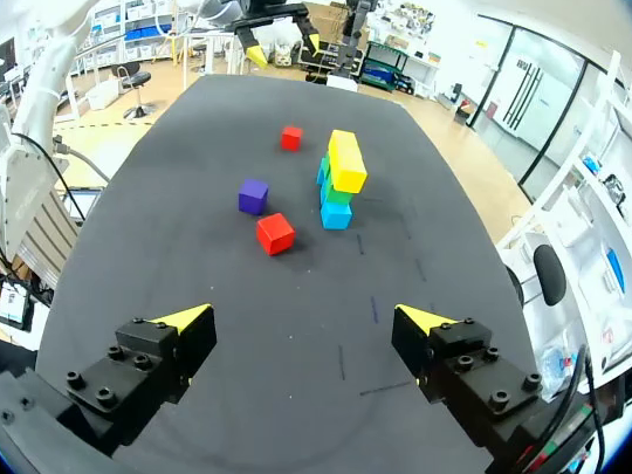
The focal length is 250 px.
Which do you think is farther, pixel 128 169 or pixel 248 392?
pixel 128 169

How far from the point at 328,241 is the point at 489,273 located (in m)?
0.28

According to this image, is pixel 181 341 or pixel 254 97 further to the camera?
pixel 254 97

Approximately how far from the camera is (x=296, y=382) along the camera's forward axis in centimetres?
19.9

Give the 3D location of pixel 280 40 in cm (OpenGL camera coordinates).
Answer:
(-59.5, 327.6, -314.5)

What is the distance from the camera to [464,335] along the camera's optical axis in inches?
2.59

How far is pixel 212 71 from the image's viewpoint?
7.778ft

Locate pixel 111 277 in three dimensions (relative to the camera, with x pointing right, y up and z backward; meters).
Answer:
(-0.229, -0.050, -0.206)

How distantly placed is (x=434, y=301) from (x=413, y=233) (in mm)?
111

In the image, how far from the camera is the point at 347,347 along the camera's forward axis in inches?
9.06

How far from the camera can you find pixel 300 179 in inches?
14.59

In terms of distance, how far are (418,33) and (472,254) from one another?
4.81m

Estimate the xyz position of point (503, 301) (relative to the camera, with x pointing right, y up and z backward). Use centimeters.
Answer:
(30.2, -10.9, -30.5)

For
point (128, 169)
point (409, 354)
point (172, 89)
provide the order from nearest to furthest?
point (409, 354)
point (128, 169)
point (172, 89)

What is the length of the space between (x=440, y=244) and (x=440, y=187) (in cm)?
16.3

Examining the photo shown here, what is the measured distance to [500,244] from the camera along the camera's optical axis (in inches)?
51.70

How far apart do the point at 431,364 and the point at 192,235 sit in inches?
10.82

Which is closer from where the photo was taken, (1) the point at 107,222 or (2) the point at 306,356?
(2) the point at 306,356

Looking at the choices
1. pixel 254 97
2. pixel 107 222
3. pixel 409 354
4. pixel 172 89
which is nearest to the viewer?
pixel 409 354

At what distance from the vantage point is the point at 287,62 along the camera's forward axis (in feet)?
10.79

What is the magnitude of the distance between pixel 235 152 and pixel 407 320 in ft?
1.24

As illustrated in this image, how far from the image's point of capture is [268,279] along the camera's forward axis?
0.26m

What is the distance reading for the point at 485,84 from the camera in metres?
3.09
